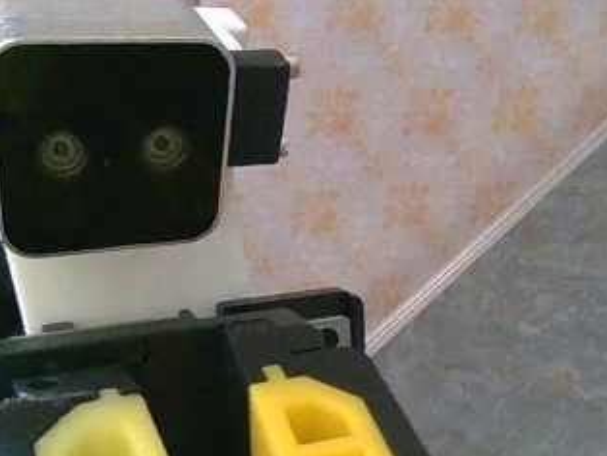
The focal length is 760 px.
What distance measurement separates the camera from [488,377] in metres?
0.556

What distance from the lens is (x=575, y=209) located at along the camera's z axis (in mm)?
636

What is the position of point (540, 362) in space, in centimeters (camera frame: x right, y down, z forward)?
(16.8, 9.6, 53.6)

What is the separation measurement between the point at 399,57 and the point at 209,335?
23.28 inches

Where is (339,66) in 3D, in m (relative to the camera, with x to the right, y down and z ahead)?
(0.032, -0.145, 0.693)

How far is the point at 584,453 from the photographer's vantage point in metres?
0.457

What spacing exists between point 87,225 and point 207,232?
2.4 cm

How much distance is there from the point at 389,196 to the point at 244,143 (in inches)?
23.63

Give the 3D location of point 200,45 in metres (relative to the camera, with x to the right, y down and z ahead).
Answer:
(-0.018, -0.032, 0.136)

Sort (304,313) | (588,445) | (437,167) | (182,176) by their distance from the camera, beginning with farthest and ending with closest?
1. (437,167)
2. (588,445)
3. (304,313)
4. (182,176)

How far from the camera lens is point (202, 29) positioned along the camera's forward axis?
0.454 ft

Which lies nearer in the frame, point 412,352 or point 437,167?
point 412,352

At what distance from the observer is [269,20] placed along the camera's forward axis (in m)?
0.663

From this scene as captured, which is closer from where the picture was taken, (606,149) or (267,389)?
(267,389)

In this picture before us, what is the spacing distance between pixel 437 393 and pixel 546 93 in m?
0.344

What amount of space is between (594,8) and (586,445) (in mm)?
462

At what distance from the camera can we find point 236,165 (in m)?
0.153

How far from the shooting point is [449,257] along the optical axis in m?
0.780

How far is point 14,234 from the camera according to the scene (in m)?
0.143

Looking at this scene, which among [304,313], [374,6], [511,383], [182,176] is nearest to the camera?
[182,176]

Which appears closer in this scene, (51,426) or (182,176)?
(51,426)

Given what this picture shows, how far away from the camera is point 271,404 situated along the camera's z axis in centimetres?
13.3

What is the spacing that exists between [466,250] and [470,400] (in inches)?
7.38
